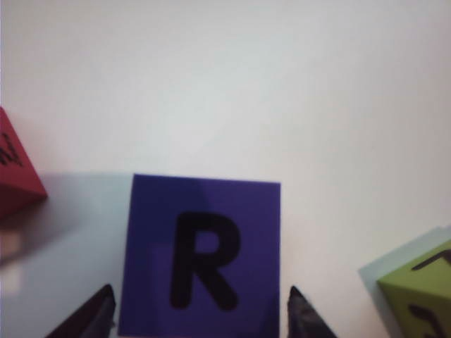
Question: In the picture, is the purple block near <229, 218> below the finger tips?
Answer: nope

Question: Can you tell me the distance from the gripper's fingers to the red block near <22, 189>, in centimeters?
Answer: about 9.0 cm

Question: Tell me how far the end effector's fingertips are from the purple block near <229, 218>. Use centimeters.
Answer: about 2.5 cm

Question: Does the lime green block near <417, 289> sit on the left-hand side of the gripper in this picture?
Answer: nope

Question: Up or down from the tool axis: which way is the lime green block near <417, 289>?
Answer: down

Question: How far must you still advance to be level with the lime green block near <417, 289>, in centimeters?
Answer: about 2.5 cm

